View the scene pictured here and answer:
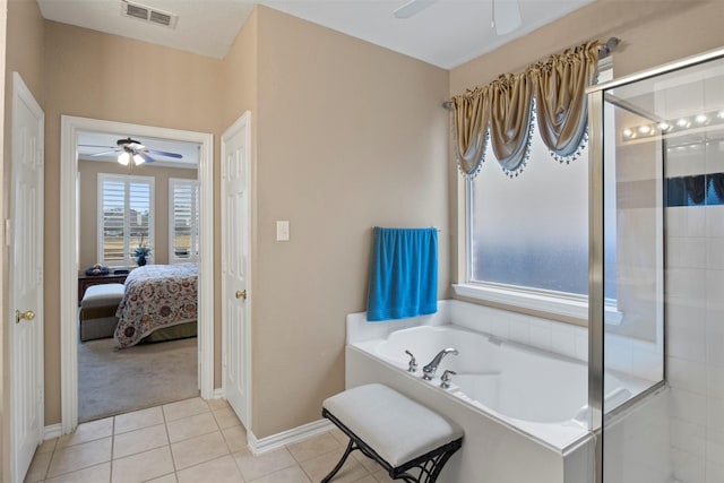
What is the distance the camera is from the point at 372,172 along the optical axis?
9.00 feet

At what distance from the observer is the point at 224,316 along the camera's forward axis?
9.63 ft

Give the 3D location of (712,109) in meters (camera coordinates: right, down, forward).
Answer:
(1.46, -0.55, 1.63)

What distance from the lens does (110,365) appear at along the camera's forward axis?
3.66m

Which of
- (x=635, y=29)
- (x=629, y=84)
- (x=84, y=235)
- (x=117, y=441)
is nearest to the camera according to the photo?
(x=629, y=84)

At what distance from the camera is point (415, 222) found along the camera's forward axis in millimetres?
2979

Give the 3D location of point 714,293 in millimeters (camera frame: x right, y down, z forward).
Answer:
(1542, 228, 1708)

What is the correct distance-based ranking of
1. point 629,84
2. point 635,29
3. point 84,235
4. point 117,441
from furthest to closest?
1. point 84,235
2. point 117,441
3. point 635,29
4. point 629,84

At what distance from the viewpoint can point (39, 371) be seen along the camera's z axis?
2283 millimetres

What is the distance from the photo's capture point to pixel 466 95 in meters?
2.91

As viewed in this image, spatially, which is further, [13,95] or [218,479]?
[218,479]

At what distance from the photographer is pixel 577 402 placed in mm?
2156

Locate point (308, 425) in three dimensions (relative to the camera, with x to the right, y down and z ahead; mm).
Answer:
(-341, 1172, 2480)

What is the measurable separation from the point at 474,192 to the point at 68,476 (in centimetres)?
314

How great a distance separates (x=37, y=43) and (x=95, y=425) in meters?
2.38

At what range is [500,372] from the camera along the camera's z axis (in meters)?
2.57

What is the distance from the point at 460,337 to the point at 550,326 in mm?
634

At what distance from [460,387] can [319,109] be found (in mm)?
2042

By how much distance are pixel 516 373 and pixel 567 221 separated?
40.7 inches

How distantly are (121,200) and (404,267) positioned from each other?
5.80 metres

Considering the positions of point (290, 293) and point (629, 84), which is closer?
point (629, 84)

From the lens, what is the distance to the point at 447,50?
9.30ft

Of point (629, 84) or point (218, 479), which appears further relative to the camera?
point (218, 479)
